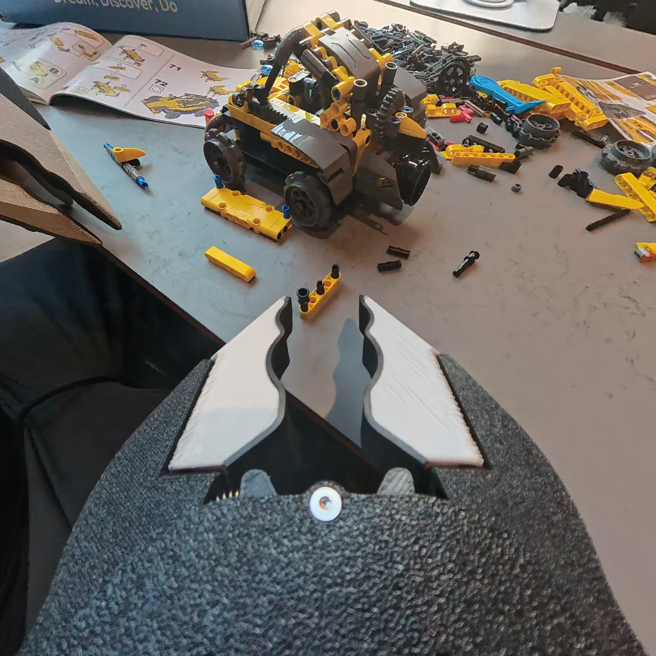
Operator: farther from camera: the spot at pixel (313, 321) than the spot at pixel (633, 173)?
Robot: no
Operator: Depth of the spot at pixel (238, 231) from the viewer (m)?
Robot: I'd say 0.209 m.
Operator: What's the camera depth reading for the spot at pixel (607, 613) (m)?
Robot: Roughly 0.043 m from the viewpoint.
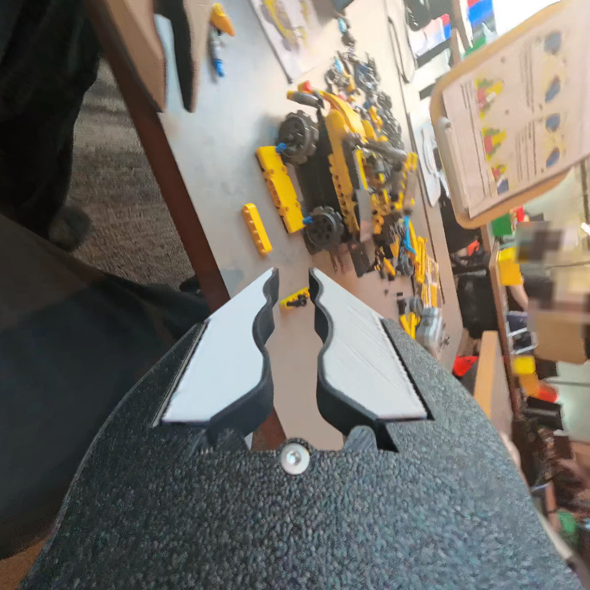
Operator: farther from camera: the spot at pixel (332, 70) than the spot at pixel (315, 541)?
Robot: yes
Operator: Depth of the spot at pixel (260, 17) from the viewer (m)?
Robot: I'd say 0.229 m.
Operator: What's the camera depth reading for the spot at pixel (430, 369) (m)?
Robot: Roughly 0.076 m from the viewpoint.
